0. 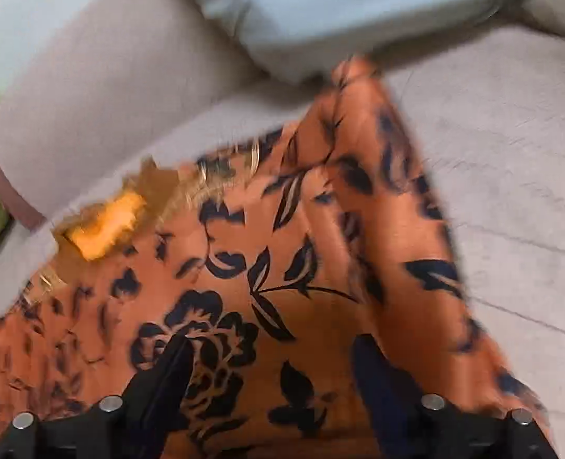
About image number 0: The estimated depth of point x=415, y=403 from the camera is 6.9 cm.
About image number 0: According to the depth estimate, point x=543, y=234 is 12.9 cm from the camera.
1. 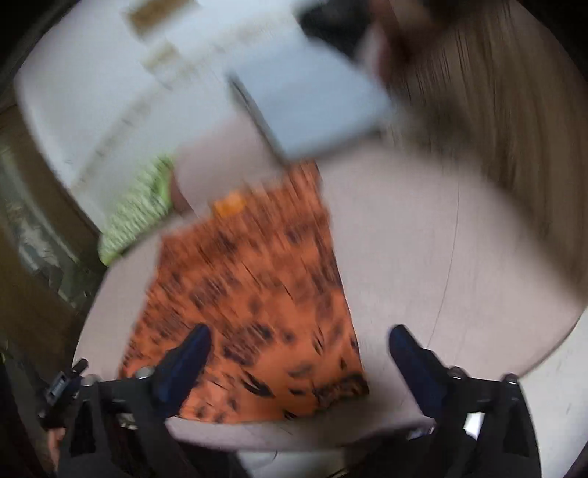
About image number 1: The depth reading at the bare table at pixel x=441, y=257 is 26.4 cm.
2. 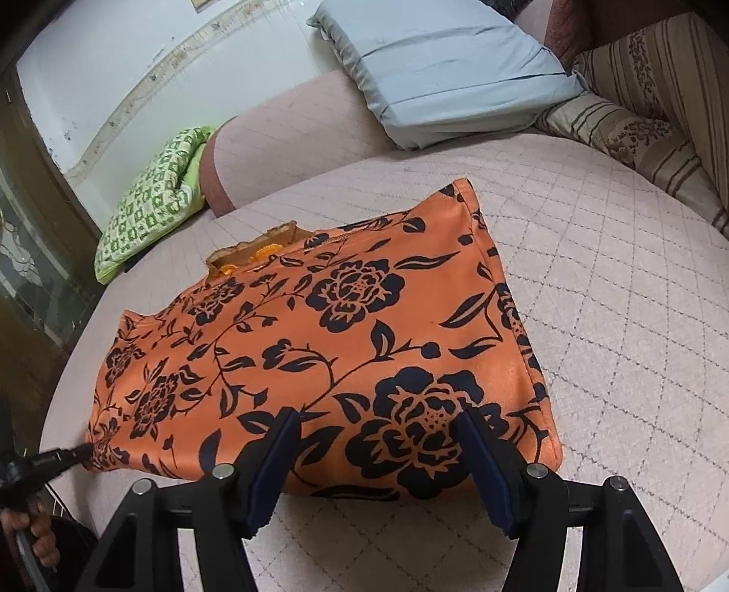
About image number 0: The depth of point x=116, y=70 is 32.1 cm.
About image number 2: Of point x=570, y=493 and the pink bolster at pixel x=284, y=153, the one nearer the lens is point x=570, y=493.
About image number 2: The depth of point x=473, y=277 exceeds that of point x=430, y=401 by 4.4 cm.
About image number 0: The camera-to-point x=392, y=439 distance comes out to 6.3 cm.
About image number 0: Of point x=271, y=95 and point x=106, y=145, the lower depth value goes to point x=271, y=95.
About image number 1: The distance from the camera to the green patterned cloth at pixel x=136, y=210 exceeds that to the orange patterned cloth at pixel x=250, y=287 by 37.0 cm.
